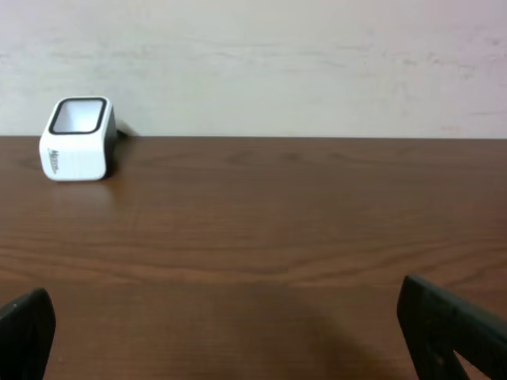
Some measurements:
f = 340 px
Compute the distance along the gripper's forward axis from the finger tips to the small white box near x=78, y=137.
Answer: 37.0 cm
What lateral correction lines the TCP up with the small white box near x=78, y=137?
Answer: 18.8 cm to the left
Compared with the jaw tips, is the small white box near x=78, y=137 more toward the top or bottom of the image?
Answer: top
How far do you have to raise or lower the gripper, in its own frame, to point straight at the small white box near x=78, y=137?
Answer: 5.6 cm down
